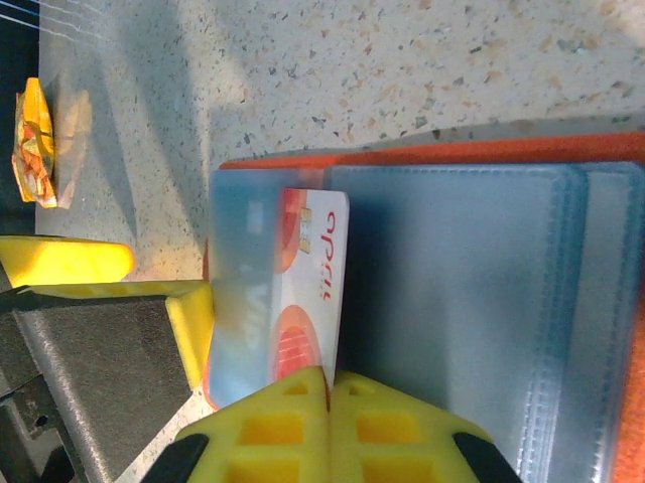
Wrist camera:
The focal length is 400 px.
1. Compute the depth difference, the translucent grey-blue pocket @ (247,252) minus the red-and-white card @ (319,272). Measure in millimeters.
41
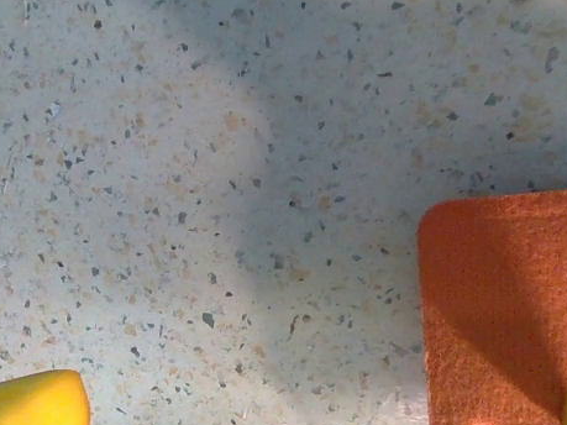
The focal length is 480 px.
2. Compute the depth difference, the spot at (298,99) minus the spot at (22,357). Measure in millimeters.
-44
